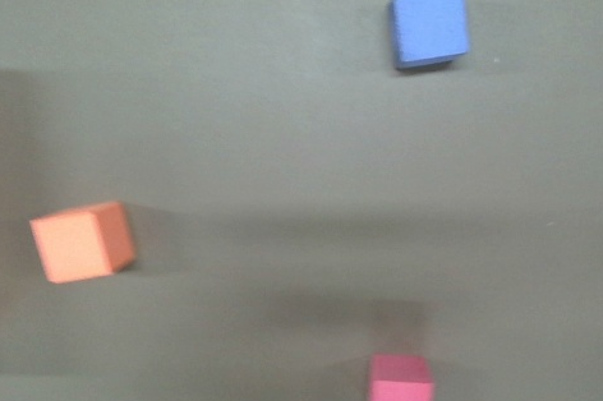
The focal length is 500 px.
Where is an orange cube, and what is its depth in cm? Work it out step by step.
Location: (82, 242)
Edges: (75, 208), (92, 277)
Size in the image = √((92 − 75)² + (277 − 208)²) = 71 px
Actual size ≈ 6.9 cm
Depth = focal length × actual size ÷ size in the image = 500 × 6.9 ÷ 71 = 48.6 cm
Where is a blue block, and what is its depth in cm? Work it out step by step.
Location: (432, 36)
Edges: (393, 28), (467, 21)
Size in the image = √((467 − 393)² + (28 − 21)²) = 74 px
Actual size ≈ 6.3 cm
Depth = focal length × actual size ÷ size in the image = 500 × 6.3 ÷ 74 = 42.6 cm
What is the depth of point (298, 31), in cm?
47.9
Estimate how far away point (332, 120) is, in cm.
50.0
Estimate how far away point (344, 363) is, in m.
0.567
